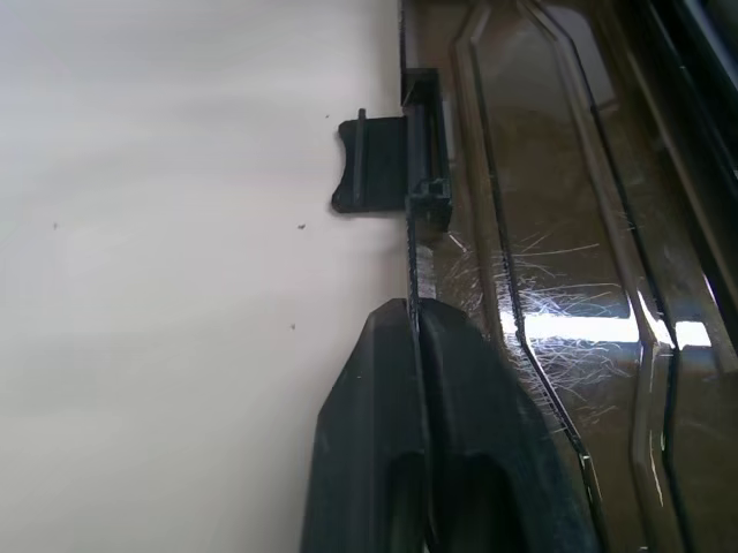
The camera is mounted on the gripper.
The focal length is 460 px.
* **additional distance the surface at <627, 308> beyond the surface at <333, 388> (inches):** 1.5
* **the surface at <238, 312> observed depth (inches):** 4.2
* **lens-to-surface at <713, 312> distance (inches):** 4.1
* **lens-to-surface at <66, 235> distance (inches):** 4.6
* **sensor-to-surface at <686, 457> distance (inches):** 3.5
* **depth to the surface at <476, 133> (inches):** 4.9
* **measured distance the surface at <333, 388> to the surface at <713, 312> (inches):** 3.6
